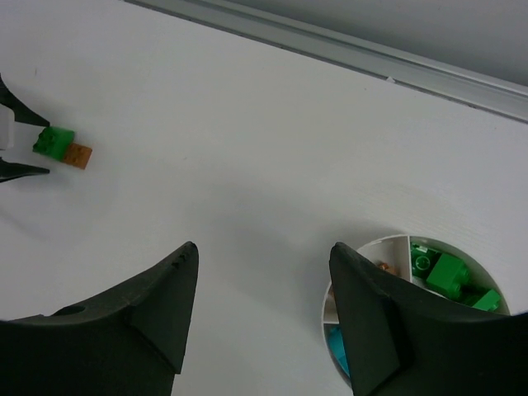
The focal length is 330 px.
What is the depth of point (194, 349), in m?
0.382
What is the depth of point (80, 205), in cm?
44.3
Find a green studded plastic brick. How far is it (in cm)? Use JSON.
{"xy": [54, 140], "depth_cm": 43.9}
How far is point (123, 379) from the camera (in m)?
0.071
